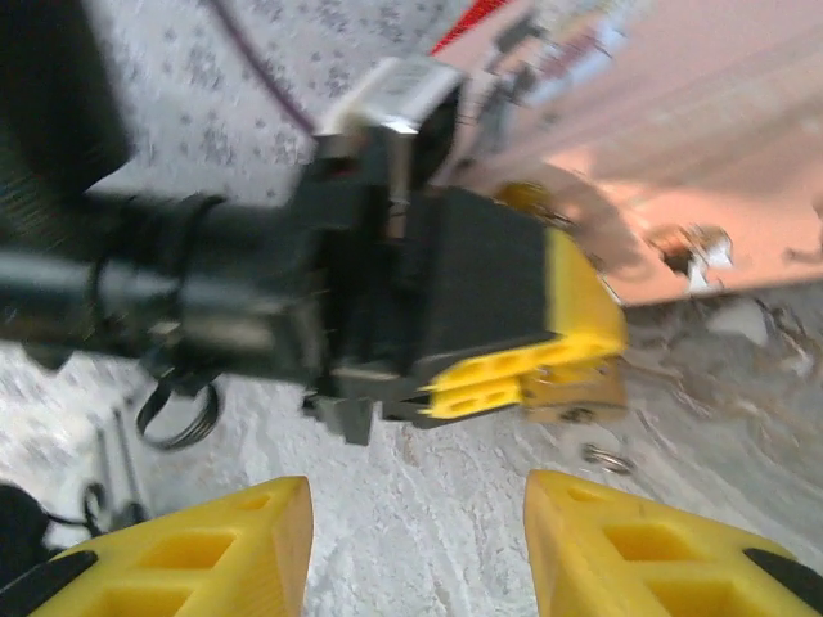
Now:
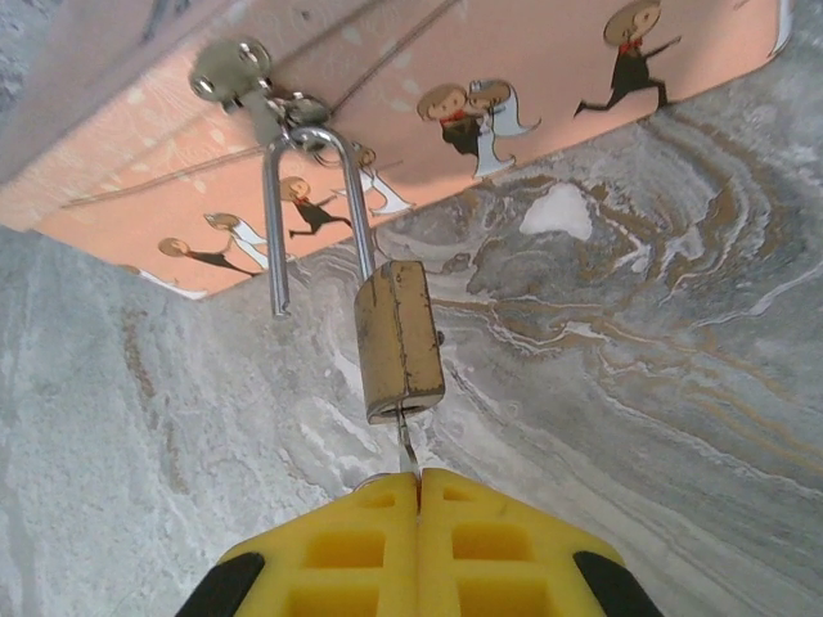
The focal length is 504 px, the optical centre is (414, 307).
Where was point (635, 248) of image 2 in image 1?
[801, 358]
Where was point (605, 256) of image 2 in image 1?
[775, 359]
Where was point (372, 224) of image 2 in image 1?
hidden
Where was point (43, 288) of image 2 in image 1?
hidden
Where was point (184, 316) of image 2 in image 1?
hidden
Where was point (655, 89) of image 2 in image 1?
out of view
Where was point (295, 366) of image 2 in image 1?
hidden
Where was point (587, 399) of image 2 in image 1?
[746, 454]
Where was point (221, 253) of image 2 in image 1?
hidden
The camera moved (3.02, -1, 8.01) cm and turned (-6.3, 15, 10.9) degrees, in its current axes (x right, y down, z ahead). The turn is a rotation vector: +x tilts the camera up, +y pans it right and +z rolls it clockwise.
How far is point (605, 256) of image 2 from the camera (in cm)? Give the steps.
Same point in image 1: (775, 359)
Lens distortion: small
Corrected for the turn = (775, 359) rotated by (6.3, -15, -10.9) degrees = (602, 252)
Disparity in y = 252 - 256 = -4 px, too small to triangulate
Estimated depth: about 13.2 cm
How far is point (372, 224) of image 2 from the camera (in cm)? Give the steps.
Same point in image 1: hidden, so can't triangulate
Estimated depth: about 18.1 cm
